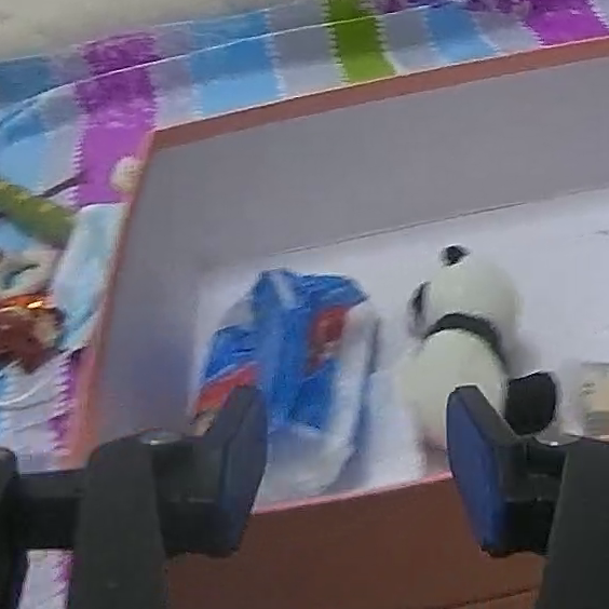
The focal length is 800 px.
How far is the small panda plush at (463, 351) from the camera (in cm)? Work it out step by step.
Actual size ≈ 6.5 cm
Endpoints: (397, 378), (513, 331)
Size in pixels = √((513 − 397)² + (378 − 331)²) = 125 px
Distance = focal length × actual size ÷ size in pixels = 800 × 6.5 ÷ 125 = 41.6 cm
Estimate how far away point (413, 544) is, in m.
0.266
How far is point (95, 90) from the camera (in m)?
0.766
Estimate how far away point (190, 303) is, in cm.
51.9
